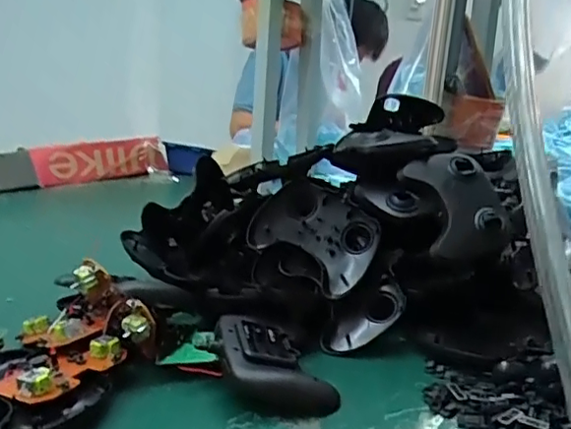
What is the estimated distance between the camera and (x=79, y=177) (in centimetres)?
116.5

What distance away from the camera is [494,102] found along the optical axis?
2.609ft

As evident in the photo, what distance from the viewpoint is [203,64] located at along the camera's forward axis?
5.272 feet

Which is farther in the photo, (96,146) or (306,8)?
(96,146)

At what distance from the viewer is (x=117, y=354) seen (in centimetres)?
45.2

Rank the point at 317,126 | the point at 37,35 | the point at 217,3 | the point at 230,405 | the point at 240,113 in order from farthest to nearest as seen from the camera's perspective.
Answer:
the point at 37,35, the point at 240,113, the point at 217,3, the point at 317,126, the point at 230,405

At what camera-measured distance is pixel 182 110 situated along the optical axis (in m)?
1.869

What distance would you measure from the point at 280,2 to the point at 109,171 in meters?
0.503

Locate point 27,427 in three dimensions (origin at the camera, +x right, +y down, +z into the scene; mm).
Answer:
(-168, 139, 379)

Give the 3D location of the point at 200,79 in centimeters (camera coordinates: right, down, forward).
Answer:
(-24.4, -38.9, 167.5)

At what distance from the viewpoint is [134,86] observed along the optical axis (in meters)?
1.832

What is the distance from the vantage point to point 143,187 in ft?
3.871

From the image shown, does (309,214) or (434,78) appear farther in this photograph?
(434,78)

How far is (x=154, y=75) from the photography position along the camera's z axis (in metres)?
1.759

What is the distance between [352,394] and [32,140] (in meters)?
1.970

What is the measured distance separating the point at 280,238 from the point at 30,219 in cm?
60.2

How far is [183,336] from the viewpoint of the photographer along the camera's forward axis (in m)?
0.500

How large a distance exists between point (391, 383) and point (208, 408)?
0.511 ft

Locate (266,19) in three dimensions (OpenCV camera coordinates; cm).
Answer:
(-3.2, -32.2, 96.3)

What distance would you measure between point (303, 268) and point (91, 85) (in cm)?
154.2

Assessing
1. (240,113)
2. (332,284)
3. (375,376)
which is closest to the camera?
(375,376)

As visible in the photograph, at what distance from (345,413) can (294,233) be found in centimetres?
20.3

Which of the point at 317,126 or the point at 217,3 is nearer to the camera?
the point at 317,126
